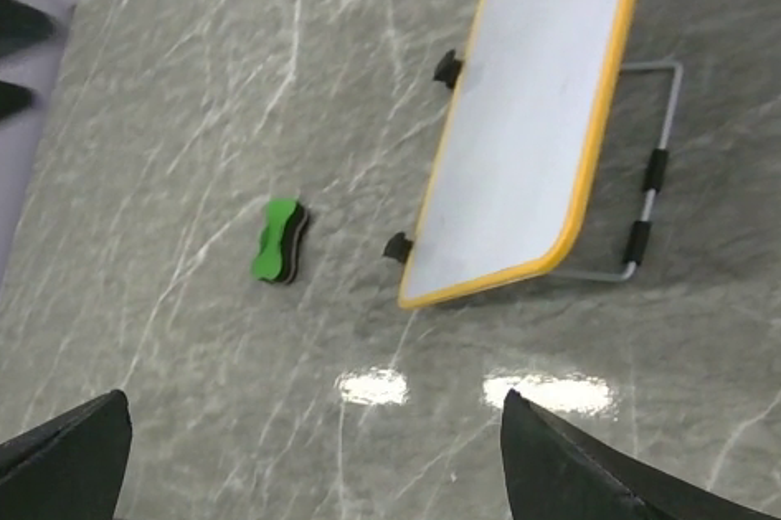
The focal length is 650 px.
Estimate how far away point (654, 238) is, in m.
0.397
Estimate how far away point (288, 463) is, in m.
0.514
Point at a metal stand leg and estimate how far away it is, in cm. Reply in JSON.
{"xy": [657, 164], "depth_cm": 40.4}
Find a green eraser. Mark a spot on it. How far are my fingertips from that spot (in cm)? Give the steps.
Where the fingertips would meet: at (312, 411), depth ≈ 14.9 cm
Green eraser: at (276, 266), depth ≈ 55.0 cm
Ahead = object depth - fingertip depth = 55.0 - 14.9 = 40.1 cm
Right of the fingertips ≈ -4.5 cm
Down from the fingertips ≈ -7.2 cm
Distance = √(ahead² + right² + down²) = √(40.1² + (-4.5)² + (-7.2)²) = 41.0 cm
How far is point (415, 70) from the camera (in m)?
0.547
